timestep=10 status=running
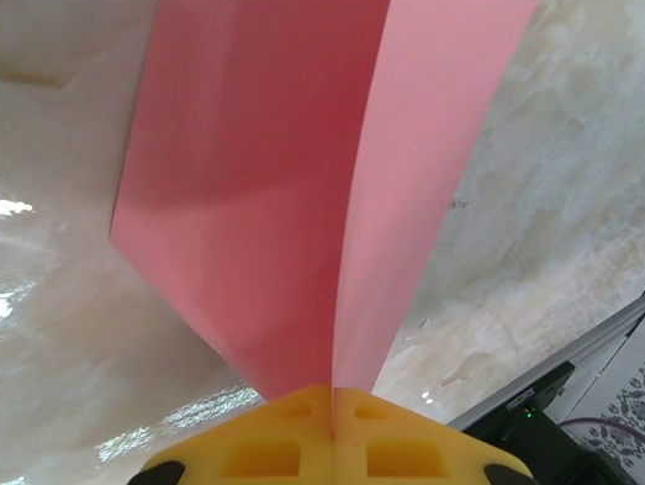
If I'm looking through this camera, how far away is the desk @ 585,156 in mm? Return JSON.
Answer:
{"estimate_mm": 228}
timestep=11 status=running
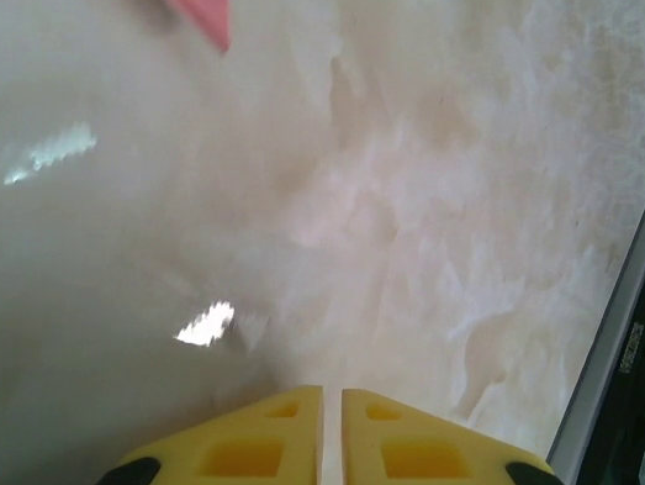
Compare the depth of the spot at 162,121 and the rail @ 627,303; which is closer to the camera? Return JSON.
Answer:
{"estimate": "spot at 162,121"}
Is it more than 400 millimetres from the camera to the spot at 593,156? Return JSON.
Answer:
{"estimate": false}
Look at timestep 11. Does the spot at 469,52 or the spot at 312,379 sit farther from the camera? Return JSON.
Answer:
{"estimate": "spot at 469,52"}
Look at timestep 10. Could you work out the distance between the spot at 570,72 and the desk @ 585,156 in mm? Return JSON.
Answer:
{"estimate_mm": 65}
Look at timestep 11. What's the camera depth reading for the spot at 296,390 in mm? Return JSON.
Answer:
{"estimate_mm": 88}
